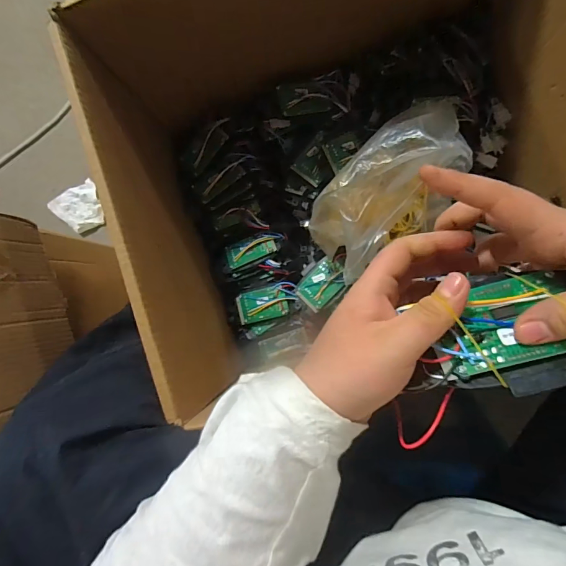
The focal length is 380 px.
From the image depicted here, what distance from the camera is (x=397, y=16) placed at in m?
0.527

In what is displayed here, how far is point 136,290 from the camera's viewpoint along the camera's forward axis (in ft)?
1.127

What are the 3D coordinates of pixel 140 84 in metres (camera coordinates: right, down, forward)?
(-0.177, -0.246, 0.468)

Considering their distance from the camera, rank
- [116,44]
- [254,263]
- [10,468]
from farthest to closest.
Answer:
1. [254,263]
2. [116,44]
3. [10,468]

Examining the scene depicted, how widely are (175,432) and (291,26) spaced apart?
55.2 cm

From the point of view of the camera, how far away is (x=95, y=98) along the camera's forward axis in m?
0.378

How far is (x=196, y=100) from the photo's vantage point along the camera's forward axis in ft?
1.772

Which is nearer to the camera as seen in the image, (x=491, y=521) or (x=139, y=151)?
(x=491, y=521)

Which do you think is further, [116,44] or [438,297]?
[116,44]

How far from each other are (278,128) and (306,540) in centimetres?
50.4

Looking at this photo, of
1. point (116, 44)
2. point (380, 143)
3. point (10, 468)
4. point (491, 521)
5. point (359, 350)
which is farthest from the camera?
point (380, 143)

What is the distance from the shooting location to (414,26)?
0.527 m

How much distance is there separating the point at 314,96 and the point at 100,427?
49.5cm

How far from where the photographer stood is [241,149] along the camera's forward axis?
583 millimetres

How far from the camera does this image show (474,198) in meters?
0.206

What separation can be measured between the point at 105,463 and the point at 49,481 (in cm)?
3.5

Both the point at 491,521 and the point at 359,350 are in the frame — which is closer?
the point at 359,350

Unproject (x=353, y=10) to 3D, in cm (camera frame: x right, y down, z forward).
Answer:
(10.0, -38.6, 53.4)

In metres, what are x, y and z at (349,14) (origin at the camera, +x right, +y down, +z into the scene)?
(0.095, -0.382, 0.537)

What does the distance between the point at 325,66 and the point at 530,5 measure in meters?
0.259

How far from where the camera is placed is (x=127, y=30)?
429mm

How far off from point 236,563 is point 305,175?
466mm

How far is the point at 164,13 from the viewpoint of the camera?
457 mm
